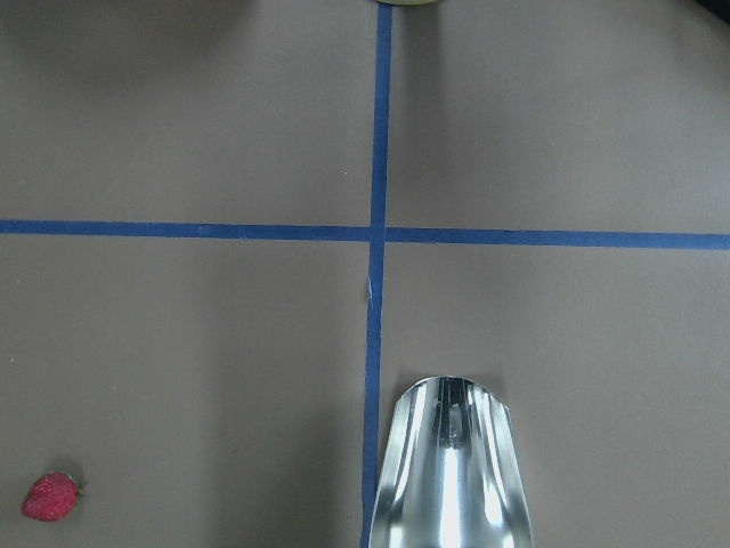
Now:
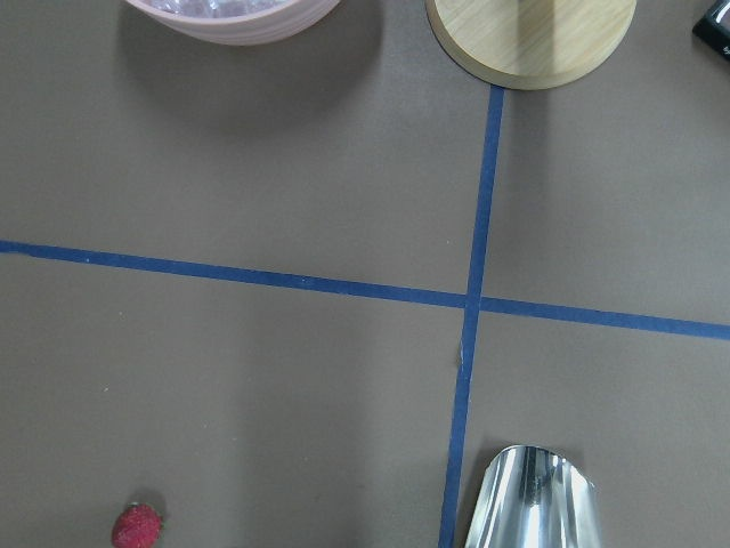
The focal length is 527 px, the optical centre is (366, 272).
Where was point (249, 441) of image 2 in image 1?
[160, 398]
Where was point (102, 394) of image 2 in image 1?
[7, 365]
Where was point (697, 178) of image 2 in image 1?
[601, 81]
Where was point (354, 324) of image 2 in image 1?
[256, 269]
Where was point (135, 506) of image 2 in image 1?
[48, 474]
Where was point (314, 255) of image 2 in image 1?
[209, 200]
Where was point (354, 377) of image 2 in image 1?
[261, 323]
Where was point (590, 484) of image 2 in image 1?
[507, 410]
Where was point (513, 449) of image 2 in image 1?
[425, 382]
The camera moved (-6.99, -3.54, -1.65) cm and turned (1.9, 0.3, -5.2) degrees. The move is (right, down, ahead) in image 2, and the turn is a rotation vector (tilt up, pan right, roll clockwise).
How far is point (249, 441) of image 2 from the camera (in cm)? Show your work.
Same point in image 1: (160, 398)
Lens distortion: small
Corrected for the turn = (160, 398) rotated by (-1.9, -0.3, 5.2) degrees = (144, 397)
Shift in x = 144 - 249 = -105 px
Pixels from centre = 144 - 366 = -222 px
Depth = (focal length * move right - pixels from centre * move ahead) / shift = (527 * (-6.99) - (-222) * (-1.65)) / (-105) = (-3683.73 - 366.3) / (-105) = -4050.03 / (-105) = 38.6 cm
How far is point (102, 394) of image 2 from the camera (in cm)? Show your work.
Same point in image 1: (7, 365)
Lens distortion: small
Corrected for the turn = (7, 365) rotated by (-1.9, -0.3, 5.2) degrees = (-7, 350)
Shift in x = -7 - 102 = -109 px
Pixels from centre = -7 - 366 = -373 px
Depth = (focal length * move right - pixels from centre * move ahead) / shift = (527 * (-6.99) - (-373) * (-1.65)) / (-109) = (-3683.73 - 615.45) / (-109) = -4299.18 / (-109) = 39.4 cm
